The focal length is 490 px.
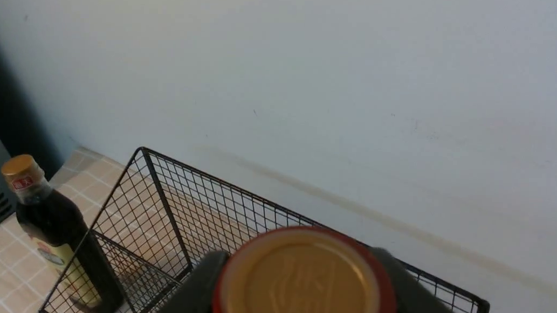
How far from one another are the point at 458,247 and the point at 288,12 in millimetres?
292

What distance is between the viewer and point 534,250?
44.3 centimetres

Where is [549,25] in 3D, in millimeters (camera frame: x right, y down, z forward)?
(181, -87, 327)

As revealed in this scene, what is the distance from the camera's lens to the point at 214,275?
9.7 centimetres

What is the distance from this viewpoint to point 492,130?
399mm

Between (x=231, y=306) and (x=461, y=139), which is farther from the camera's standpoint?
(x=461, y=139)

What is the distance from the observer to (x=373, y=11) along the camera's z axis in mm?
407

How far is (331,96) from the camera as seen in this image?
19.39 inches

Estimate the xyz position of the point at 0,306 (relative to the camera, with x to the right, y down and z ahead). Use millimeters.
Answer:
(-425, 230, 753)

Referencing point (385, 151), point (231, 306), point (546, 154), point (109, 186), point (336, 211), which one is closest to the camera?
point (231, 306)

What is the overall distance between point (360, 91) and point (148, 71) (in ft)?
1.127

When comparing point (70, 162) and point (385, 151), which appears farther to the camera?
point (70, 162)

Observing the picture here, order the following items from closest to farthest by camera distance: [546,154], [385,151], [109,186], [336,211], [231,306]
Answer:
1. [231,306]
2. [546,154]
3. [385,151]
4. [336,211]
5. [109,186]

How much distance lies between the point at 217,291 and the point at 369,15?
363mm

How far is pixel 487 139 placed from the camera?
406mm

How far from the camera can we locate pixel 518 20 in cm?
33.8

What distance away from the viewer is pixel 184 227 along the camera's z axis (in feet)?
2.639

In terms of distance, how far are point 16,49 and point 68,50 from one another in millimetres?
202

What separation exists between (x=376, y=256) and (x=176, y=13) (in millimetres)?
526

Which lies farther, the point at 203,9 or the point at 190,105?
the point at 190,105

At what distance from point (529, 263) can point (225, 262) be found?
0.436 m

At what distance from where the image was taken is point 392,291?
0.289 ft

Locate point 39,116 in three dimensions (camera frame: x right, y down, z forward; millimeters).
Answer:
(-518, -88, 1067)
